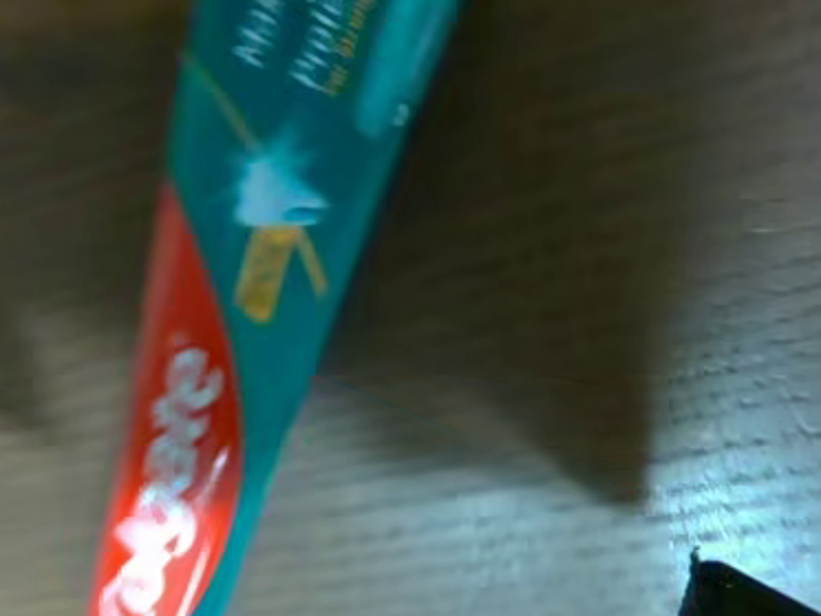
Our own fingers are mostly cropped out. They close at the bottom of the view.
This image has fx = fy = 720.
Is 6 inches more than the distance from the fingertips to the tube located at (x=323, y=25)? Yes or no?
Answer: Yes.
